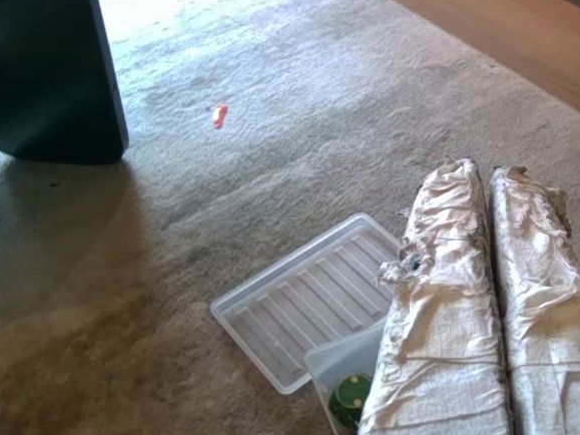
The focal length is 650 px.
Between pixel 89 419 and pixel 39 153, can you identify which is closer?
pixel 89 419

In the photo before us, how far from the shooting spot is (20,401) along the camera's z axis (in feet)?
2.900

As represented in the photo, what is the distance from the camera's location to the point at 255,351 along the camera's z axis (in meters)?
0.871

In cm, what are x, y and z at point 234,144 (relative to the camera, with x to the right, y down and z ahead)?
(-9.1, -12.8, 118.1)

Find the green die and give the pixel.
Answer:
(352, 393)

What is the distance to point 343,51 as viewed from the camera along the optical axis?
1353 mm

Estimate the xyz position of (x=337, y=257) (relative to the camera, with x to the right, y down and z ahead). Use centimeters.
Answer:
(7.2, 5.8, 95.9)

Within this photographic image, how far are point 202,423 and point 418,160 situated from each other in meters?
0.542

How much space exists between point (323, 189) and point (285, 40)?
18.91 inches

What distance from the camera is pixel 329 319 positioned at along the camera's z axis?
887 millimetres

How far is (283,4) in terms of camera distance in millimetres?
1516

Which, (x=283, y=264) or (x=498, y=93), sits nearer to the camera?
(x=283, y=264)

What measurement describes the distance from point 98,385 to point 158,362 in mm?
75

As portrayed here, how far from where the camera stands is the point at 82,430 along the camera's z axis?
838 mm

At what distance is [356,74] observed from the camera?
1.288m

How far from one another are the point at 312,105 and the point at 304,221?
0.298 metres

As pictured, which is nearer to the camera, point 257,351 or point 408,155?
point 257,351

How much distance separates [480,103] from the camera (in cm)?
117.2
